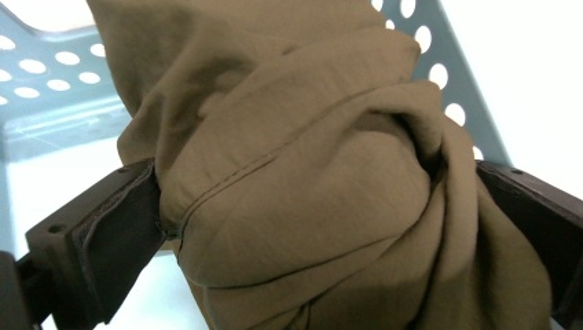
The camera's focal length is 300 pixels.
So how far away from us is the point at x=499, y=96 in this picture? Reply in plain English.

Close to 0.178 m.

Find the depth of the point at x=139, y=194. Reply in plain English.

0.075 m or so.

Between the basket wall at pixel x=41, y=76 and the point at x=483, y=40, which is nearer the lens? Reply in plain English.

The basket wall at pixel x=41, y=76 is nearer the lens.

depth from camera for the point at x=547, y=197
Reply in plain English.

It's 0.066 m away.

Length of the straight line joining the basket wall at pixel x=41, y=76 and the point at x=74, y=32? Reply in plain English.

It comes to 0.032 m.

Tell me if the point at x=74, y=32 is farther away than the point at x=59, y=157. Return a boolean.

False

From where this photo was taken, how far away is the point at x=497, y=76? Reply in plain English.

That's 0.181 m.

Give an estimate of the distance between the point at x=499, y=96 and the point at x=139, y=194. Reply in plain English.

Roughly 0.199 m in a straight line.

